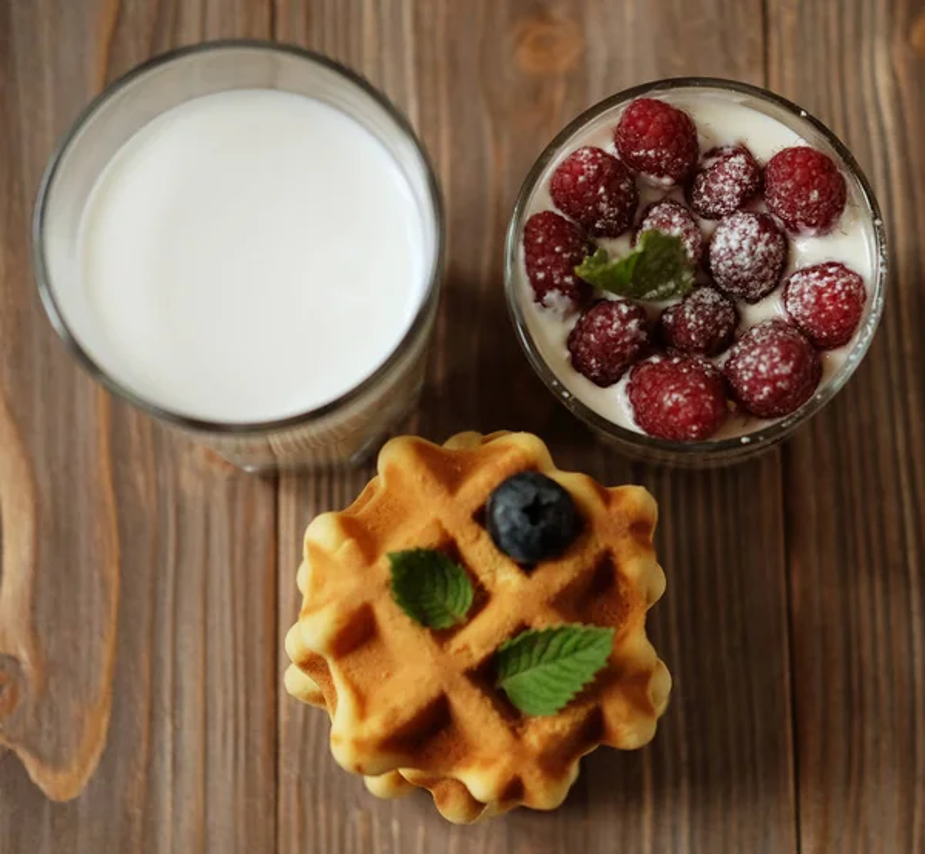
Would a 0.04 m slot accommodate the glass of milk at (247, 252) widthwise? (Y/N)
N
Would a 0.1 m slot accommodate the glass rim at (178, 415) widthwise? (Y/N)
Y
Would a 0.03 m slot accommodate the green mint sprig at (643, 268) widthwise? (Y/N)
Y
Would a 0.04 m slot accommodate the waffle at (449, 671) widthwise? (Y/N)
N
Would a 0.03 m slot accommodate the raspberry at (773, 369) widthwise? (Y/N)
Y
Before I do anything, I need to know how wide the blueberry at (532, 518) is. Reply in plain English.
The blueberry at (532, 518) measures 0.018 m across.
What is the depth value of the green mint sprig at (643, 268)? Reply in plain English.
Measured from the camera, the green mint sprig at (643, 268) is 0.354 m away.
